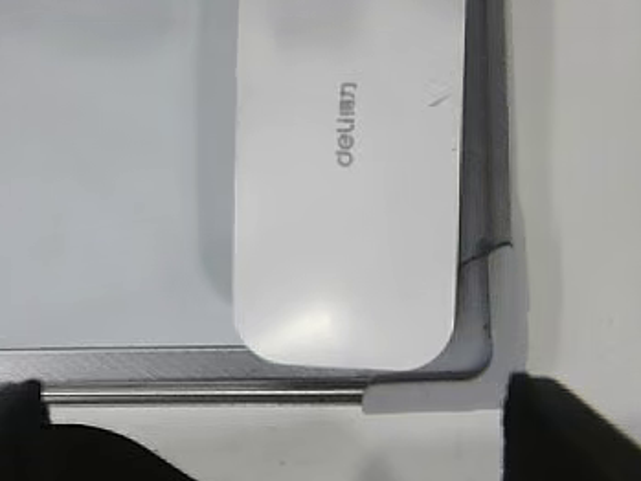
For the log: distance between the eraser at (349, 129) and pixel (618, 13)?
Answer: 3.6 inches
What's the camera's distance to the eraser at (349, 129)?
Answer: 10.6 inches
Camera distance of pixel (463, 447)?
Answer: 11.8 inches
